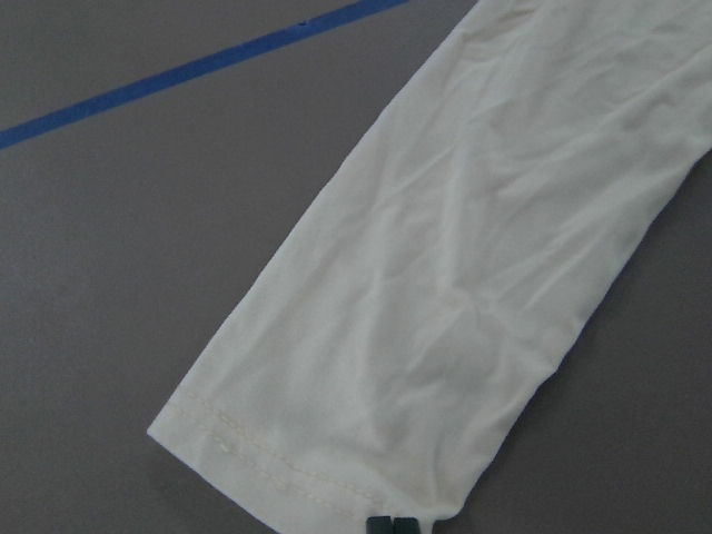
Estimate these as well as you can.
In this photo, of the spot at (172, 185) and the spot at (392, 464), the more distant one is the spot at (172, 185).
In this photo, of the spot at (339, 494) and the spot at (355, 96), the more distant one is the spot at (355, 96).
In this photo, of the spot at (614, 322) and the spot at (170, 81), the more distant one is the spot at (170, 81).
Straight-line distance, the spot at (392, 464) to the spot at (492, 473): 0.033 meters.
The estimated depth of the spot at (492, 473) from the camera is 0.171 meters.
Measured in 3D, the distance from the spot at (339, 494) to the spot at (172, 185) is 0.141 meters.
